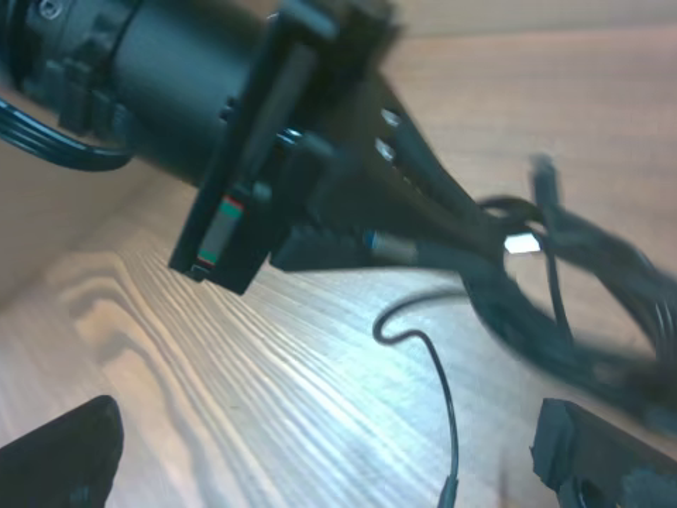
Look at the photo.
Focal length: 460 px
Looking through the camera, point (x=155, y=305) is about fifty-three centimetres away.
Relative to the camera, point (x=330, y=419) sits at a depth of thirty-four centimetres.
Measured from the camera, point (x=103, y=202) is seventy-four centimetres away.
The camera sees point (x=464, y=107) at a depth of fifty-four centimetres.
